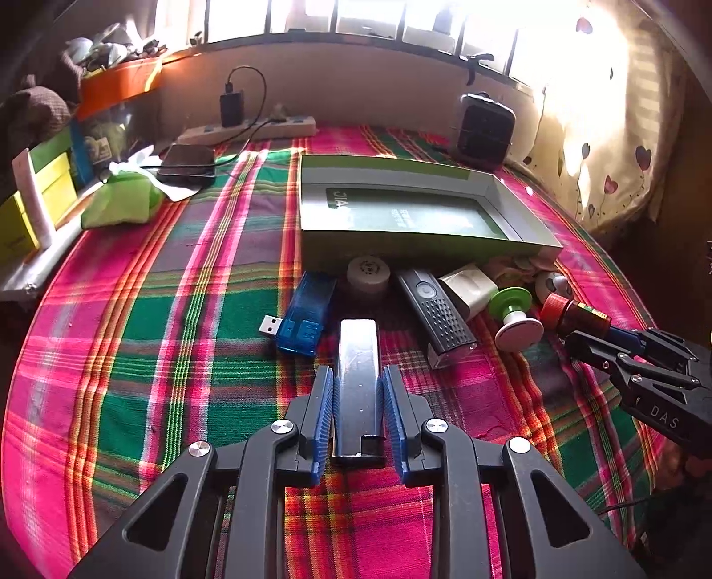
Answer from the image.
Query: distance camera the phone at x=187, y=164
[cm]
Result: around 26.5 centimetres
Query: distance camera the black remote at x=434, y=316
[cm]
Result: around 15.0 centimetres
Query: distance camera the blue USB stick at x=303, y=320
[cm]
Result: around 14.7 centimetres
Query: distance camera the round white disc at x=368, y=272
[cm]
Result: around 17.1 centimetres
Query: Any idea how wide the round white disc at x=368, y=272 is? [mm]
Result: around 27 millimetres
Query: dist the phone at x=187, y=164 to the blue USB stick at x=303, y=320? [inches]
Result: around 11.1 inches
